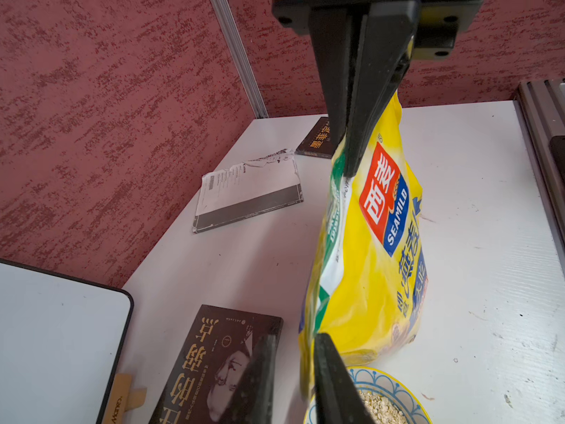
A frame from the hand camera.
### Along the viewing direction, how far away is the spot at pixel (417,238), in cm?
24.1 centimeters.

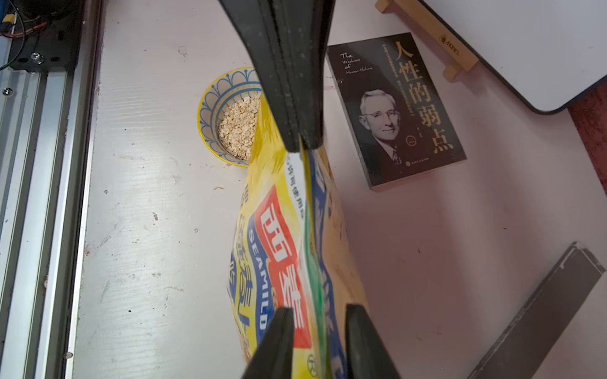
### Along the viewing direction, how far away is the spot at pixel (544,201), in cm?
39.6 centimeters.

